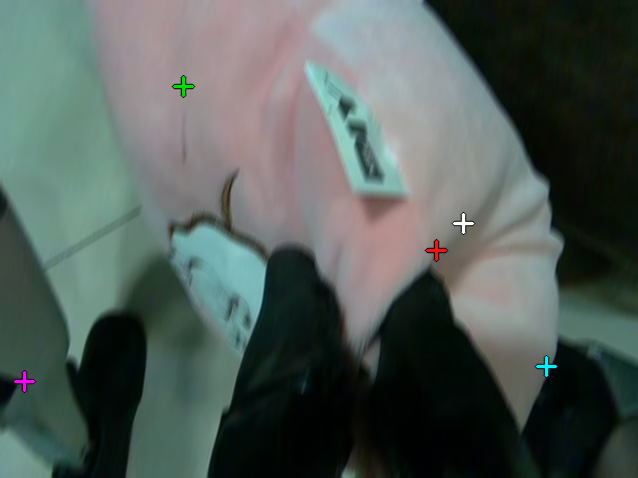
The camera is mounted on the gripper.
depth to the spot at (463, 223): 8.8 cm.
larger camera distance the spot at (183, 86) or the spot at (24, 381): The spot at (24, 381).
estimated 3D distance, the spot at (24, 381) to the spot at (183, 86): 29.3 cm.
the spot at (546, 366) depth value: 11.8 cm.
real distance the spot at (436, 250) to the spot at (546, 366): 6.9 cm.
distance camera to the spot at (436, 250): 7.9 cm.
